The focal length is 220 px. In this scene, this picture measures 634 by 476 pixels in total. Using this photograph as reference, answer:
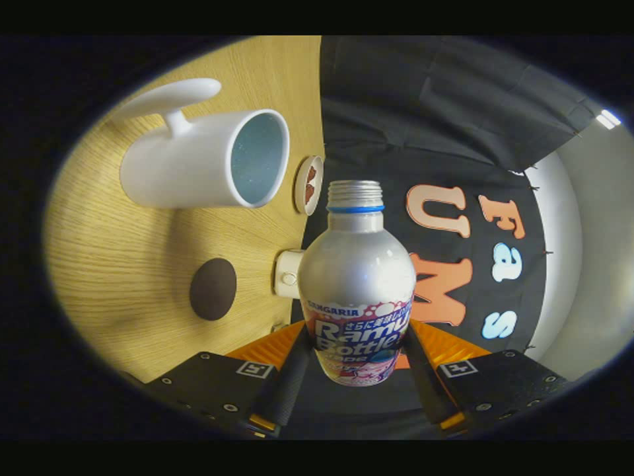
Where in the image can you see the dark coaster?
(212, 289)

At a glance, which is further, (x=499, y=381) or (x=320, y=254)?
(x=320, y=254)

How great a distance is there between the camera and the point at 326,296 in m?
0.10

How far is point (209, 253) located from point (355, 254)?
17.7 centimetres

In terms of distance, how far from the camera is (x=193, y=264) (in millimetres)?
186

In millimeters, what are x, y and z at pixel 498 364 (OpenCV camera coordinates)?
(75, 63, 51)

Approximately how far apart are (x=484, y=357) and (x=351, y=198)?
0.356ft

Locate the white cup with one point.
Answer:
(207, 162)

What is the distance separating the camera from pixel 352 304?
0.09m

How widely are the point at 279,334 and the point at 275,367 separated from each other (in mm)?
41

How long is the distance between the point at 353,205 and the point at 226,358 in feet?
0.34

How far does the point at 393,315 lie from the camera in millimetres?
97

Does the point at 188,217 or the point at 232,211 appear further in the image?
the point at 232,211

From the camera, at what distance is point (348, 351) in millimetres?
104

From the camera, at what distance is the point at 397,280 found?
9.4 cm

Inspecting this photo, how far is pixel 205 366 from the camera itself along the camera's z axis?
2.79 inches

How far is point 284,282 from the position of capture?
1.303ft

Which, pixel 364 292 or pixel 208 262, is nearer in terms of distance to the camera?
pixel 364 292

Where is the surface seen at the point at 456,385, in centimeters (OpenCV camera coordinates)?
(4.8, 6.4, 4.9)
